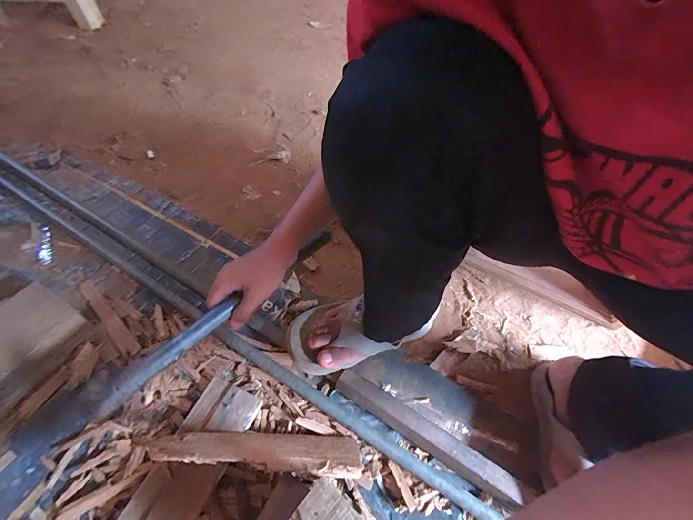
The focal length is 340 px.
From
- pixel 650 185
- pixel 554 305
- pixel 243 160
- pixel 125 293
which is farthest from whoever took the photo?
pixel 243 160

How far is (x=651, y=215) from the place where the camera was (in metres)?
0.23

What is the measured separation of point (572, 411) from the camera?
1.649 ft

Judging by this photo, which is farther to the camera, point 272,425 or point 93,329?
point 93,329

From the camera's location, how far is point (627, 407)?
45.0cm

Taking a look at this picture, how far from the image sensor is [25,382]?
0.51m

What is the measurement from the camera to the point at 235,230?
2.470ft

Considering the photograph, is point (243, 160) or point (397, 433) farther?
point (243, 160)

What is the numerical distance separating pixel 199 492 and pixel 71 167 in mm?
793

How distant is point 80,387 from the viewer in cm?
54.3

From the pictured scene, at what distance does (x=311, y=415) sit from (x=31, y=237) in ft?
2.28

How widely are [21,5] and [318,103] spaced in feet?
3.72

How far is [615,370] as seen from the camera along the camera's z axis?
488 millimetres

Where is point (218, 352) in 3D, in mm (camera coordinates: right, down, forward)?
(-219, 157, 585)

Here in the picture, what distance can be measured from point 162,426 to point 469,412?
488mm

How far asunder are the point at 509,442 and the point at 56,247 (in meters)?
0.91

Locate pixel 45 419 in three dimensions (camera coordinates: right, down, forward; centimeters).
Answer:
(-45.8, 24.2, 51.7)

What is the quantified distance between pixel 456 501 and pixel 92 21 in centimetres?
174.3

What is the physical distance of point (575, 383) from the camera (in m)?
0.52

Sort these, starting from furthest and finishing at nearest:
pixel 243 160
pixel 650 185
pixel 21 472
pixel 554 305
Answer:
pixel 243 160 > pixel 554 305 > pixel 21 472 > pixel 650 185

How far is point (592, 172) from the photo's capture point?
0.773 ft

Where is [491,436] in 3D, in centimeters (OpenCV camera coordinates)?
(22.8, 27.7, 54.5)

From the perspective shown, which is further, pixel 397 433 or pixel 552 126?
pixel 397 433
